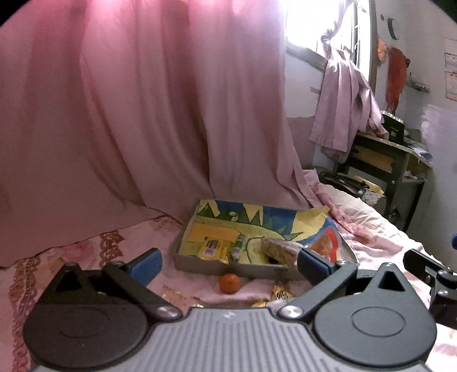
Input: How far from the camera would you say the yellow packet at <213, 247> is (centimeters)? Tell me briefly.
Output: 37.2 centimeters.
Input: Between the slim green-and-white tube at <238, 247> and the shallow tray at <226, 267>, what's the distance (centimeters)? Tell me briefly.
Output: Straight line: 4.1 centimeters.
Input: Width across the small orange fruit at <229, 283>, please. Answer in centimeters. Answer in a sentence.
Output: My estimate is 3.7 centimeters.
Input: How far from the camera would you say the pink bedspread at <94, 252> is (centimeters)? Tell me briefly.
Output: Depth: 32.6 centimeters.
